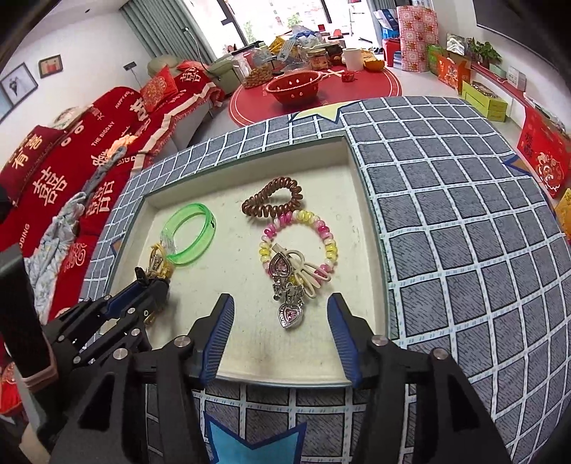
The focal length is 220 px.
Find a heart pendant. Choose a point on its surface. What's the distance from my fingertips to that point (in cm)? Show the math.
Where the fingertips would meet: at (281, 304), depth ≈ 12.9 cm
Heart pendant: at (290, 314), depth ≈ 15.5 cm
Forward = object depth - fingertip depth = 15.5 - 12.9 = 2.6 cm
Right of the fingertips ≈ 0.7 cm
Down from the fingertips ≈ 1.5 cm
Distance = √(forward² + right² + down²) = √(2.6² + 0.7² + 1.5²) = 3.1 cm
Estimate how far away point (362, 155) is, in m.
0.221
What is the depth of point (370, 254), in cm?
15.7
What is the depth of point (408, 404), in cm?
9.9
